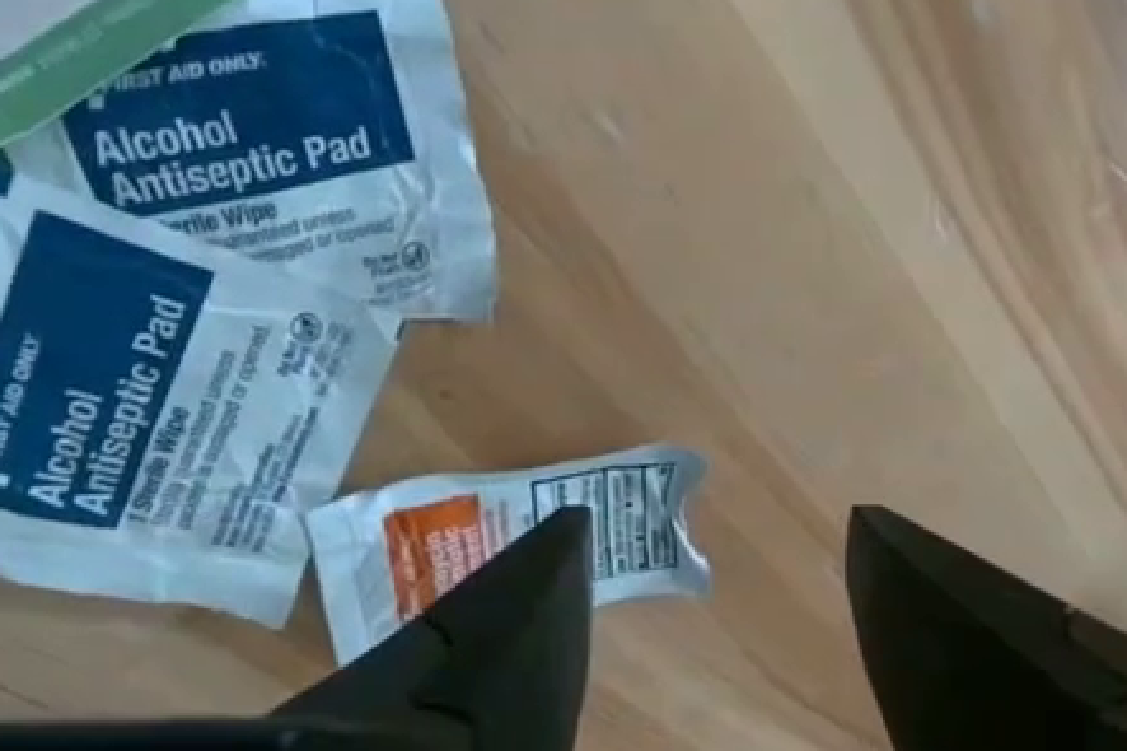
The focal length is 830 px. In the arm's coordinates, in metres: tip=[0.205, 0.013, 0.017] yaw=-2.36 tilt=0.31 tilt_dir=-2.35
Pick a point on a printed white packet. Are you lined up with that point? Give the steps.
Printed white packet: pixel (133, 378)
Where the gripper would land: (663, 463)
Error right in the image ≈ -0.070 m
Error up in the image ≈ 0.023 m
Image right, in the arm's axes = (cos(yaw), sin(yaw)) = (cos(-2.36), sin(-2.36)) = (-0.710, -0.704)
Image up, in the arm's axes = (-sin(yaw), cos(yaw)) = (0.704, -0.710)
Move = error right * image right + error up * image up = -0.070 * (-0.710, -0.704) + 0.023 * (0.704, -0.710) = (0.066, 0.033) m
New position = tip + move = (0.205, 0.013) + (0.066, 0.033) = (0.271, 0.046) m
Length of the move = sqrt(0.066^2 + 0.033^2) = 0.074 m
Lined up (within 0.02 m)? 0.074 >= 0.02, so no
